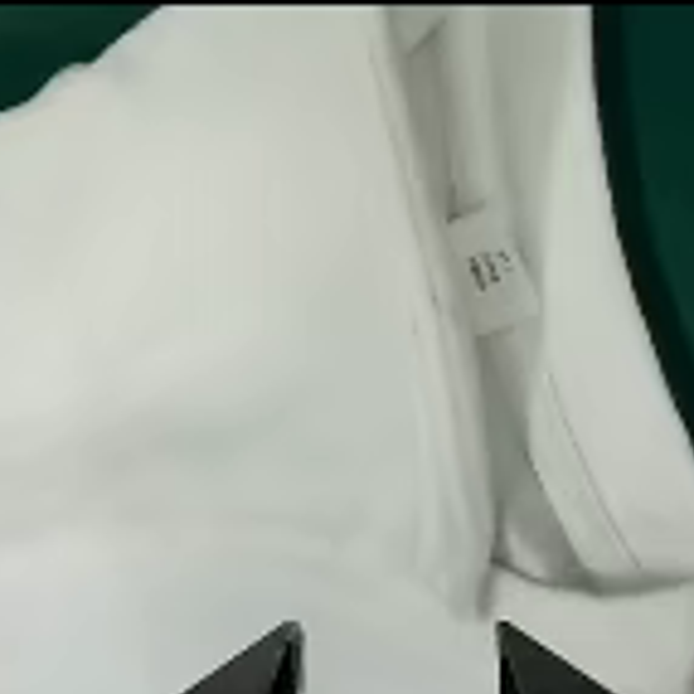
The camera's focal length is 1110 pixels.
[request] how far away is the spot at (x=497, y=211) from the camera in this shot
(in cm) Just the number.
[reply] 26.6
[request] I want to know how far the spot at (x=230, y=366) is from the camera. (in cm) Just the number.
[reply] 31.1
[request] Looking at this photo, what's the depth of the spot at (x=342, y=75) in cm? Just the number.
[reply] 28.2
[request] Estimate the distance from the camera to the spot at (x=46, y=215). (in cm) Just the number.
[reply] 34.3
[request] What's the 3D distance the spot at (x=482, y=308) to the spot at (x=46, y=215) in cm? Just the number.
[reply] 14.6
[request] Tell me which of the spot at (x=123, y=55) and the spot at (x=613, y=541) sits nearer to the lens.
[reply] spot at (x=613, y=541)
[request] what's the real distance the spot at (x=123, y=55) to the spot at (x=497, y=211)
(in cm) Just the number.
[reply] 11.9
